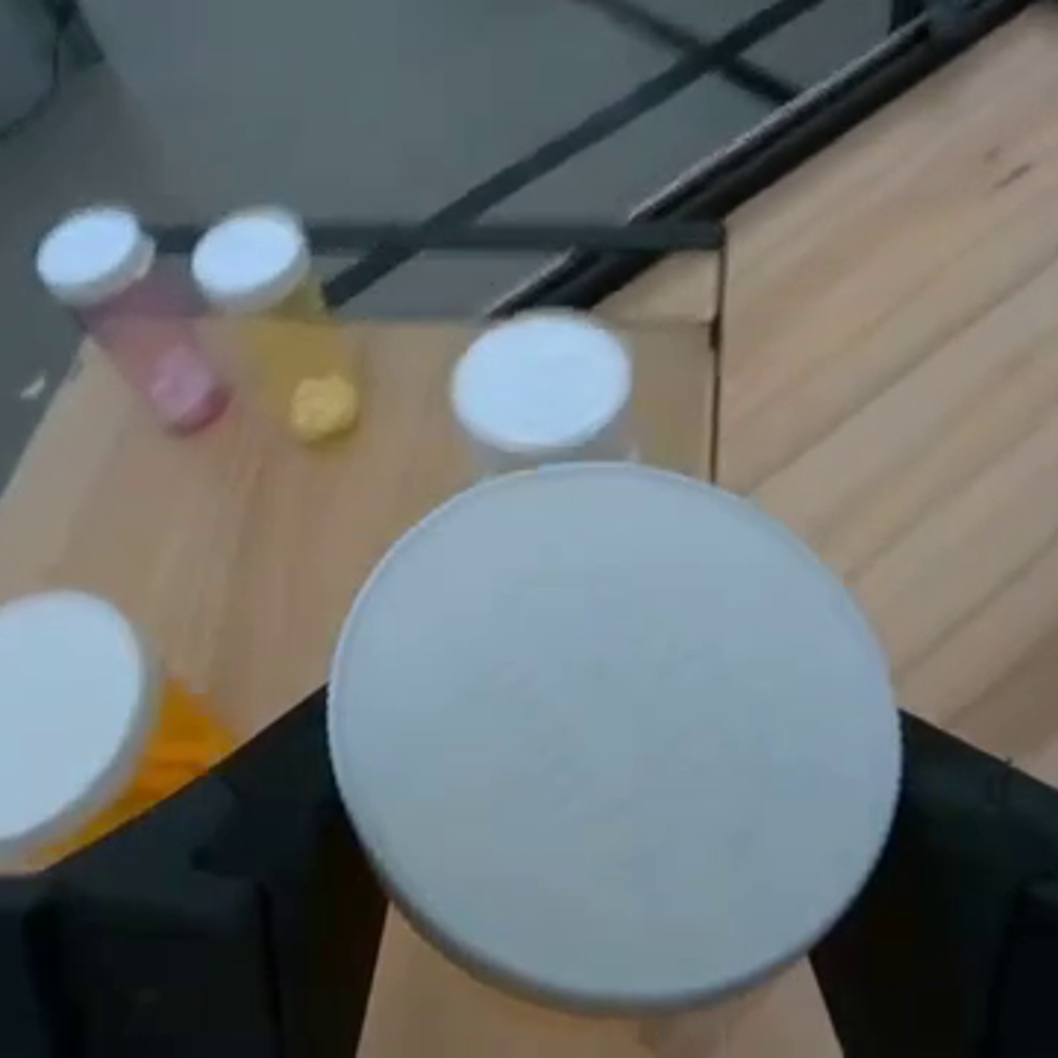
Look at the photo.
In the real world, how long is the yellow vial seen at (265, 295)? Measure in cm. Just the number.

6.2

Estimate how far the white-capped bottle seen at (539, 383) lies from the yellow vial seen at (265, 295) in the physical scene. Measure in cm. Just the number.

7.8

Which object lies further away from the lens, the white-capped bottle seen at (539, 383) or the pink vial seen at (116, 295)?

pink vial

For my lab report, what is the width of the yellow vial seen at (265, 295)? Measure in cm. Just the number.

2.4

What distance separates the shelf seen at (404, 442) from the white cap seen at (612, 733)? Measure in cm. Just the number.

19.3

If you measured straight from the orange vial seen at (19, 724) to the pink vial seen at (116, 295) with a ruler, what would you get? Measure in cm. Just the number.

11.9

